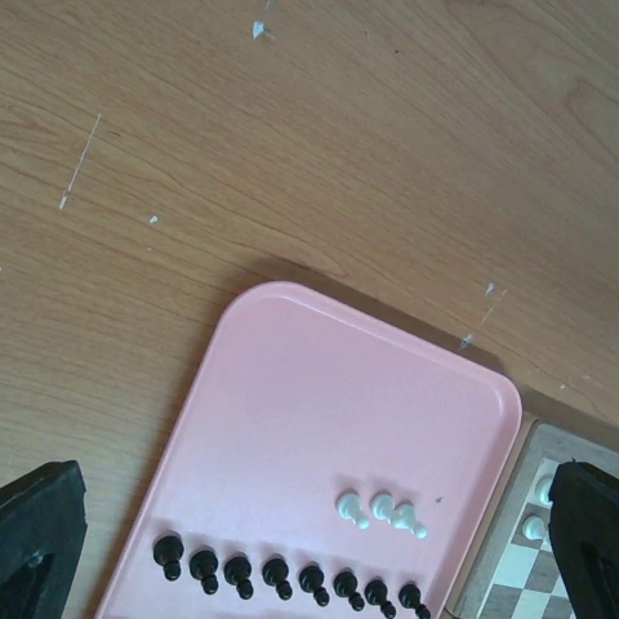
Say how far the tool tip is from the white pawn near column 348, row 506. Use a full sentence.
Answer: The straight-line distance between the gripper tips and the white pawn near column 348, row 506 is 0.225 meters.
